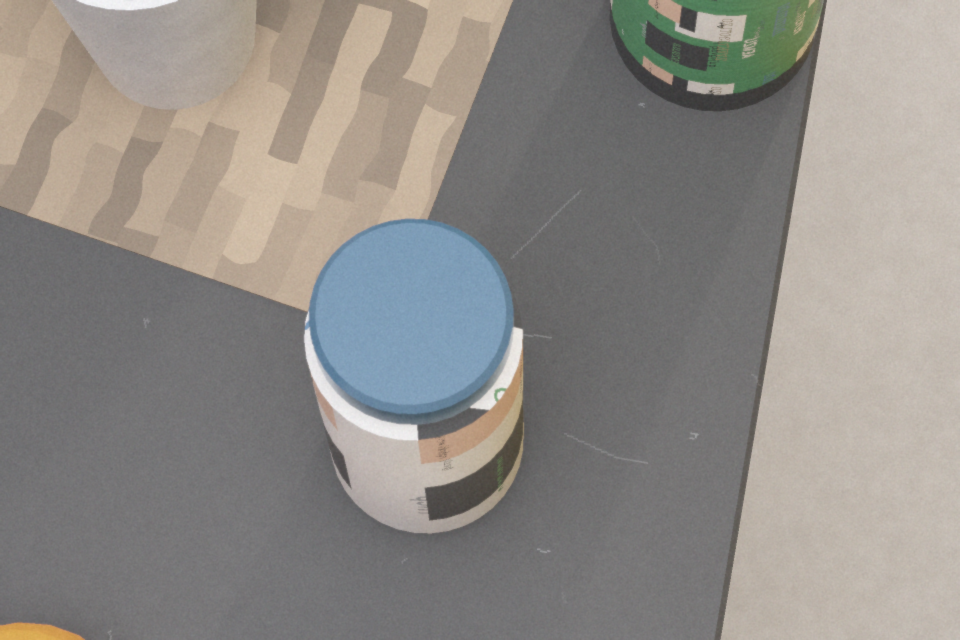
between the spot at (478, 517) and the jar @ (418, 374) which is further from camera
Reply in plain English. Answer: Comparing the jar @ (418, 374) and the spot at (478, 517), the more distant object is the spot at (478, 517).
Looking at this photo, what's the depth of the spot at (803, 558)? Use m. Reply in plain English. Answer: From where the picture was taken, the spot at (803, 558) is about 1.543 m away.
Check which of the spot at (195, 31) and the spot at (905, 133) is farther from the camera. Reply in plain English. Answer: Ranking the spot at (195, 31) and the spot at (905, 133) by depth, the farther comes out as the spot at (905, 133).
Camera distance of the spot at (139, 518)? Use m. Reply in plain English. Answer: Relative to the camera, the spot at (139, 518) sits at a depth of 0.912 m.
What's the range from the camera to the spot at (314, 264)? Use m. Reply in plain English. Answer: Looking through the camera, the spot at (314, 264) is about 0.935 m away.
What depth would a depth sensor at the camera report for the spot at (184, 105)? Use m. Reply in plain English. Answer: The spot at (184, 105) lies at roughly 0.949 m from the camera.
